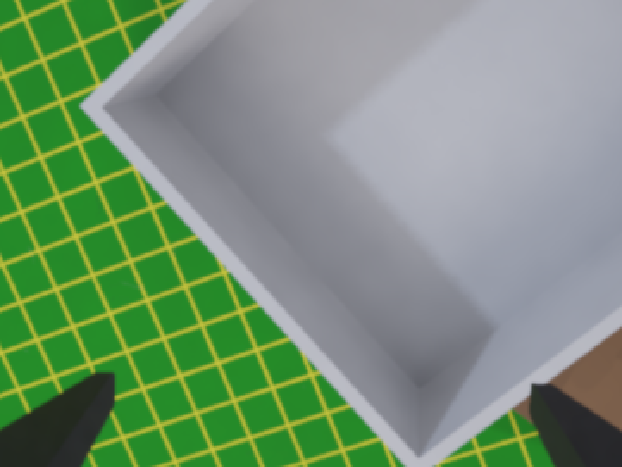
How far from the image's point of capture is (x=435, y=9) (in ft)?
1.42

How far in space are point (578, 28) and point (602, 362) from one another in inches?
7.09

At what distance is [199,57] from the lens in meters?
0.46

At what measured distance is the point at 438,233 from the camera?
18.14 inches

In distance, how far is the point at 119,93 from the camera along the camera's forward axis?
39.0 centimetres

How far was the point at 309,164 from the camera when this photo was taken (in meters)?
0.46

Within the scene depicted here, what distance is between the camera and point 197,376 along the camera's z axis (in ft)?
1.65

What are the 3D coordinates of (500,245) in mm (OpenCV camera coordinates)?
(101, 6, 458)

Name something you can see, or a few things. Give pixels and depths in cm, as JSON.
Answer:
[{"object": "bin", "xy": [450, 130], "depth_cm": 44.7}]

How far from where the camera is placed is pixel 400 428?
0.41m

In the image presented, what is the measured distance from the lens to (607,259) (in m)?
0.43

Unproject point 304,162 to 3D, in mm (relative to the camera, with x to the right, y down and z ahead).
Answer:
(-4, -38, 461)

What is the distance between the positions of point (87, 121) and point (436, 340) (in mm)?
228
